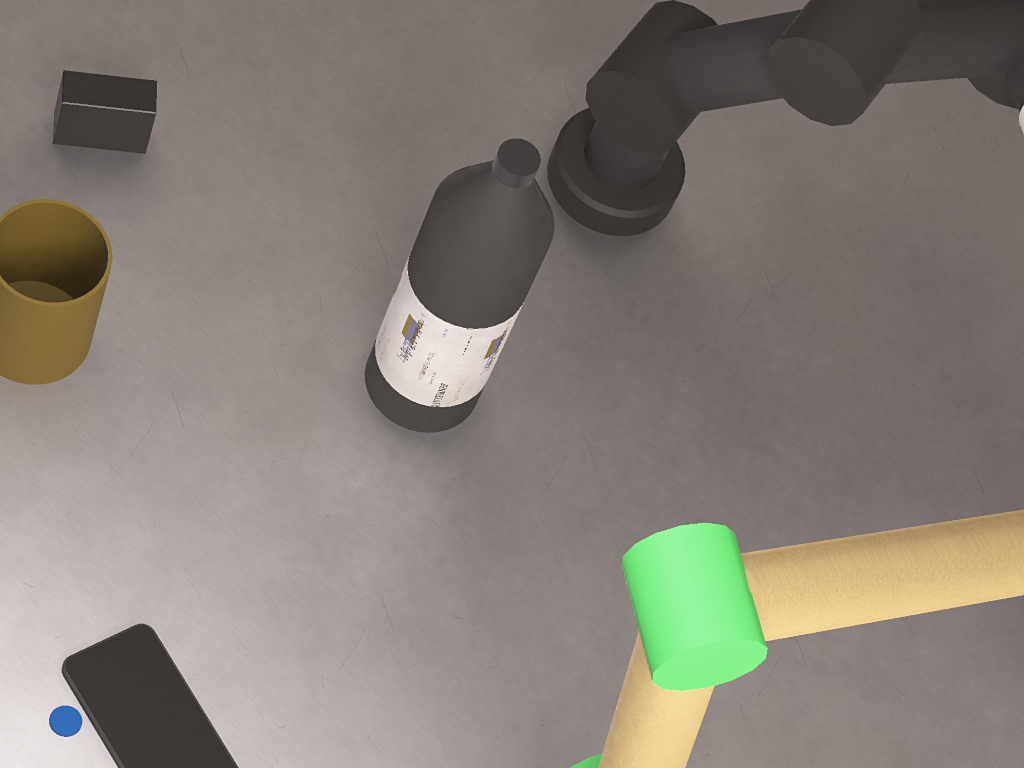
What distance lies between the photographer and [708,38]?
8.427ft

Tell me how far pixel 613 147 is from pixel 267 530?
406mm

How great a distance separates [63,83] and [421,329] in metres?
0.347

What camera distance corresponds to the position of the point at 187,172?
2679 millimetres

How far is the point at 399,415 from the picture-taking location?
2603mm

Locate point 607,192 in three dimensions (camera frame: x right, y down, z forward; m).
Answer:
(0.074, -0.147, 2.717)

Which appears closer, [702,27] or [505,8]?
[702,27]

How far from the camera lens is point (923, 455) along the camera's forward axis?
270.9 centimetres

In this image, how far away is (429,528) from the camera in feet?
8.455

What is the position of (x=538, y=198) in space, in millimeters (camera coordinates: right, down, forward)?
(18, -127, 2411)

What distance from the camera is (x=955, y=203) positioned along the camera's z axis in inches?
111.60

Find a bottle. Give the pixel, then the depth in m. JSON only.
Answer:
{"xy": [461, 291], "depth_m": 2.446}

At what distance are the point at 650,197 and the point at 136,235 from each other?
398 mm

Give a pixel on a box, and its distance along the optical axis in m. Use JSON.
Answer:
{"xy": [104, 112], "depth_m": 2.627}

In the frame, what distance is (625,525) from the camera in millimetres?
2617

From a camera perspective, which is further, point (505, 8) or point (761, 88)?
point (505, 8)

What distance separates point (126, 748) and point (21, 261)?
379mm

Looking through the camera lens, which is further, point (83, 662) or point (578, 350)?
point (578, 350)

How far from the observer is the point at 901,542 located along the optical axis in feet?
6.838
